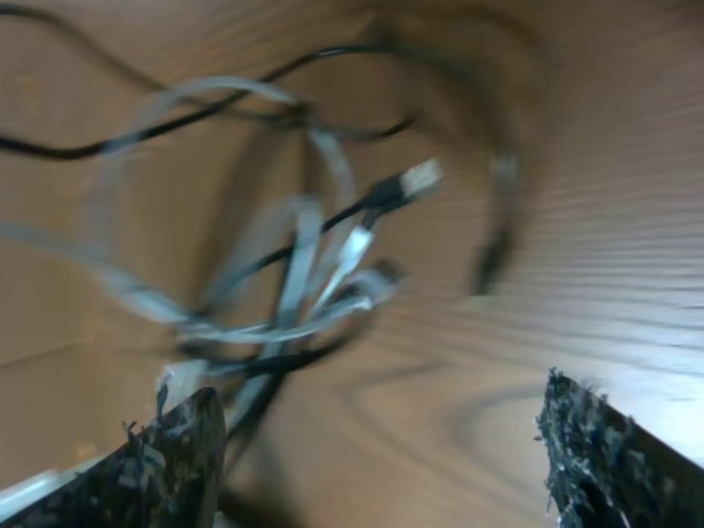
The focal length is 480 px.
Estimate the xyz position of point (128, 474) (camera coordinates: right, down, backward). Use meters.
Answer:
(-0.029, 0.028, -0.063)

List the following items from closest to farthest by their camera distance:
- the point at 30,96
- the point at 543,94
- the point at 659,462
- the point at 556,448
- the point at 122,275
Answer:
1. the point at 659,462
2. the point at 556,448
3. the point at 543,94
4. the point at 122,275
5. the point at 30,96

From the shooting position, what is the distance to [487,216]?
233mm

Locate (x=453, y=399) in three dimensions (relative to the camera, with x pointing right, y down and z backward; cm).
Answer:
(5.9, 7.8, -27.3)

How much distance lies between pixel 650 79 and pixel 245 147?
0.286m

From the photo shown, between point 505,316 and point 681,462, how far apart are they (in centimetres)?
17.9

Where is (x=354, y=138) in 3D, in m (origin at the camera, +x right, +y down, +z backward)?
(0.002, -0.076, -0.289)

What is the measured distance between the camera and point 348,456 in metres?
0.362

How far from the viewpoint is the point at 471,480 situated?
0.275m

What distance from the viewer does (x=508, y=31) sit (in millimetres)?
207

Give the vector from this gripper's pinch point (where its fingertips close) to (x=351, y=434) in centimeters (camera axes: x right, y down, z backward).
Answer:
(-0.4, 9.2, -25.8)

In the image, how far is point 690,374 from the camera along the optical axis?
0.181 m

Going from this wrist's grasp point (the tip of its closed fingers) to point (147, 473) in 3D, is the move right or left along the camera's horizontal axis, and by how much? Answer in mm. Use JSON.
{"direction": "left", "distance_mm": 31}

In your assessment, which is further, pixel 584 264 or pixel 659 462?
pixel 584 264

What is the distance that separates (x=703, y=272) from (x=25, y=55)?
0.976m

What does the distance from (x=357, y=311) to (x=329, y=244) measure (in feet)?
0.163

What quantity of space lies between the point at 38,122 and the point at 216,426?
90.6 centimetres

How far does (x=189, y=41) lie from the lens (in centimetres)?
41.1

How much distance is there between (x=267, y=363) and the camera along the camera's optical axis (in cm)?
42.2

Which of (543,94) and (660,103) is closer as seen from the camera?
(660,103)

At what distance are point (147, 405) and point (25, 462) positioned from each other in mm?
271

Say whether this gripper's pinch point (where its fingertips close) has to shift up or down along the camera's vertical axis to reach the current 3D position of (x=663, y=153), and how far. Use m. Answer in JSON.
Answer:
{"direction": "up", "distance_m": 0.076}

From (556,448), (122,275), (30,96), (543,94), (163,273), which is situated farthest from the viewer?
(30,96)

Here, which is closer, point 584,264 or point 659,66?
point 659,66

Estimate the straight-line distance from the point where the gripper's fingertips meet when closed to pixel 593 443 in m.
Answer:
0.041

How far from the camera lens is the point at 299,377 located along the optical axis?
15.29 inches

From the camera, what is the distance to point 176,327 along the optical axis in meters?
0.562
